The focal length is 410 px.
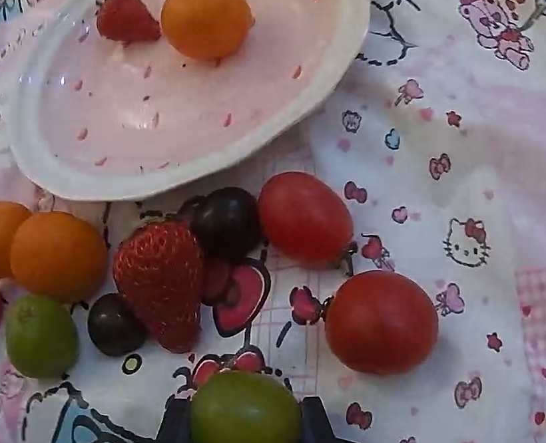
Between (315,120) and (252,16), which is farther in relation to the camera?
(252,16)

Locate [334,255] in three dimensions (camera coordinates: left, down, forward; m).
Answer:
(-0.020, 0.011, 0.134)

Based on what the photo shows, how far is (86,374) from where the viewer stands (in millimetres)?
138

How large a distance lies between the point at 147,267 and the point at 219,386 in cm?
5.0

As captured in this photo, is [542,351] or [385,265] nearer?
[542,351]

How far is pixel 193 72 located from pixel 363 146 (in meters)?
0.100

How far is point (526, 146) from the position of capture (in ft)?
0.419

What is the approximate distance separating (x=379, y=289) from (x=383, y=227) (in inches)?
1.44

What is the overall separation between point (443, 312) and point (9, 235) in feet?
0.590

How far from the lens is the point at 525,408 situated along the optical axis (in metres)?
0.097

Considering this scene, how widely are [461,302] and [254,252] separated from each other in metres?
0.076

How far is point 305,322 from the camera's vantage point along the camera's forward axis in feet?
0.437

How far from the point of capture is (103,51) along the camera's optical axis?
0.225 meters

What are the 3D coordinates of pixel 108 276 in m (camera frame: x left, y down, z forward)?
(0.069, 0.021, 0.162)

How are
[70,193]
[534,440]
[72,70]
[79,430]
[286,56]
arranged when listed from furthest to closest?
1. [72,70]
2. [286,56]
3. [70,193]
4. [79,430]
5. [534,440]

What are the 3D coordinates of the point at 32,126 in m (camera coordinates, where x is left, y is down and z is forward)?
(0.130, -0.059, 0.196)

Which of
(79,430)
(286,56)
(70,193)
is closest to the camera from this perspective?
(79,430)

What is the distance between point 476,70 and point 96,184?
16.8cm

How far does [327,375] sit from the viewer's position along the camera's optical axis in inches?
4.87

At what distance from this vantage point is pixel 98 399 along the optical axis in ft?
0.430

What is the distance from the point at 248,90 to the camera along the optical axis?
7.43 inches

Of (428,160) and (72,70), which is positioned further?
(72,70)

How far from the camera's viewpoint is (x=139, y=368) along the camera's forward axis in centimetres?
13.8
